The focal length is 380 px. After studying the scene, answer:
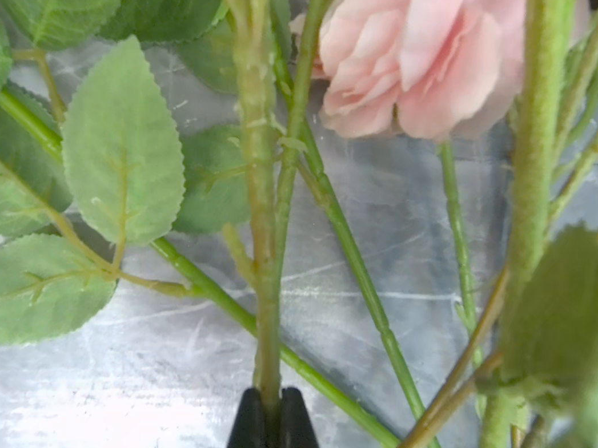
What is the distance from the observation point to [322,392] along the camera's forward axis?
0.149 m

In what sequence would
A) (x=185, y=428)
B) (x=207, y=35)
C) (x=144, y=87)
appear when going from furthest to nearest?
(x=185, y=428) → (x=207, y=35) → (x=144, y=87)

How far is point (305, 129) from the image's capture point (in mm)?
132

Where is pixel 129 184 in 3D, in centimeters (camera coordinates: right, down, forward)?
(-4.8, -1.1, 10.5)

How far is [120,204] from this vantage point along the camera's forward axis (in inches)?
4.22

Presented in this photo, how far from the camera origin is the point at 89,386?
130mm

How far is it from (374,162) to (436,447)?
0.349 feet

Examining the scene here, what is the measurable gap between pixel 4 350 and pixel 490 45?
0.166 metres

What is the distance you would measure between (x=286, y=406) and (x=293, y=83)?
0.092 meters

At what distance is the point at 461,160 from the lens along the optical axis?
0.496 feet

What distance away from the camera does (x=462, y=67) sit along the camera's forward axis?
99mm

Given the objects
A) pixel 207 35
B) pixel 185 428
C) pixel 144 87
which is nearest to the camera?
pixel 144 87

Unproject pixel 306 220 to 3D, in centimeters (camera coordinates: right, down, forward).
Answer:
(0.2, -0.2, 14.0)

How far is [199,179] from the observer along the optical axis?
0.125 m

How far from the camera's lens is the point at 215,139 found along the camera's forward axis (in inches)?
4.93

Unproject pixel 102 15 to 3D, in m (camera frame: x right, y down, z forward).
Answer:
(-0.048, -0.047, 0.086)

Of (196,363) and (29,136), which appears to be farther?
(196,363)

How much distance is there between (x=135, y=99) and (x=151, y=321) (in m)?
0.072

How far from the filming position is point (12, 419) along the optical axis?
12.5 centimetres

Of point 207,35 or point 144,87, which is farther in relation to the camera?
point 207,35

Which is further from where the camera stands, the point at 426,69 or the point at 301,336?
the point at 301,336

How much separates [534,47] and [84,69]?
12.2cm

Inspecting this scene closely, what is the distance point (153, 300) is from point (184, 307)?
0.011 metres
